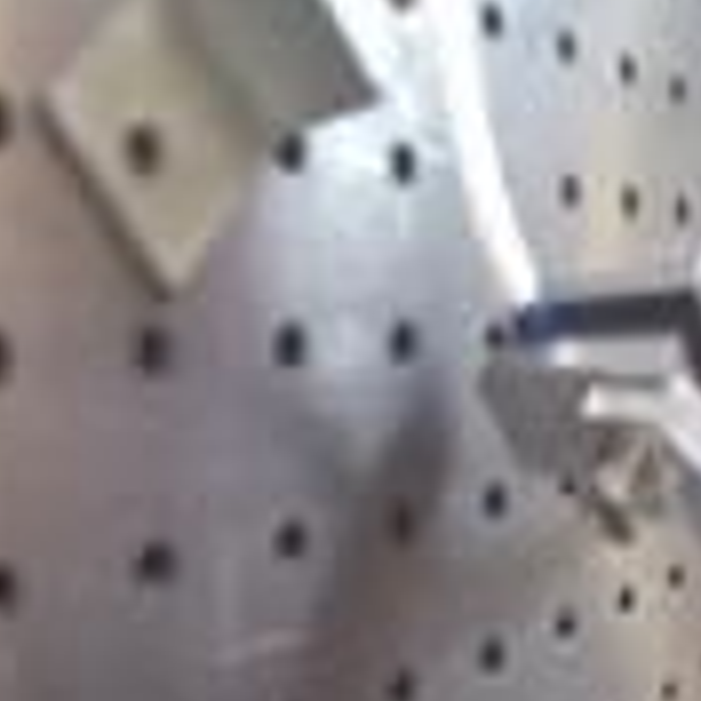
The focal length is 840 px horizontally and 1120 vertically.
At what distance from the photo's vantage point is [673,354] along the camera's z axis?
4.21 inches

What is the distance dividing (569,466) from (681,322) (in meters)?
0.027

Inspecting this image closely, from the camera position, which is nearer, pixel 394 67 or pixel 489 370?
pixel 394 67

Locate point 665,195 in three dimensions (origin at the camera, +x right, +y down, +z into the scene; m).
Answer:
(0.083, -0.031, 0.208)

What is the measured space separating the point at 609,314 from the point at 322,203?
50mm

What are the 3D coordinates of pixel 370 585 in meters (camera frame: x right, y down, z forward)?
(0.004, 0.032, 0.151)

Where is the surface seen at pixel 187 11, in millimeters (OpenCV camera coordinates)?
(-25, -39, 122)

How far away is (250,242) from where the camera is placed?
0.134 meters

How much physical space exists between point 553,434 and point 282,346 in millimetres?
48

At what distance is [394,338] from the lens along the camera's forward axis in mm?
161

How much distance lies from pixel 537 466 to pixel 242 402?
5.0 cm

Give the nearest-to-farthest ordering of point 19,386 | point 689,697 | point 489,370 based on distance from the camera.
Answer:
point 19,386 < point 489,370 < point 689,697

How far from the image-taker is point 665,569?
213 millimetres

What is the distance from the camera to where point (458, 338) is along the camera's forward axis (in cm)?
16.3

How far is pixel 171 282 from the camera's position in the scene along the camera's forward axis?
0.122 metres

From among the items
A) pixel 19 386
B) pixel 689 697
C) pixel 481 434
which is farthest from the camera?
pixel 689 697

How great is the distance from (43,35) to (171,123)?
0.071 ft

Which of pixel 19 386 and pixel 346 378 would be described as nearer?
pixel 19 386

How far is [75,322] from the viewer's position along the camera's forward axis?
0.117 m

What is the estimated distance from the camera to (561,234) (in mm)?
182

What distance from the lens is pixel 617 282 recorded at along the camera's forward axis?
0.411 feet

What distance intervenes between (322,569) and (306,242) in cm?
4.2

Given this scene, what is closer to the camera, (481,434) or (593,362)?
(593,362)
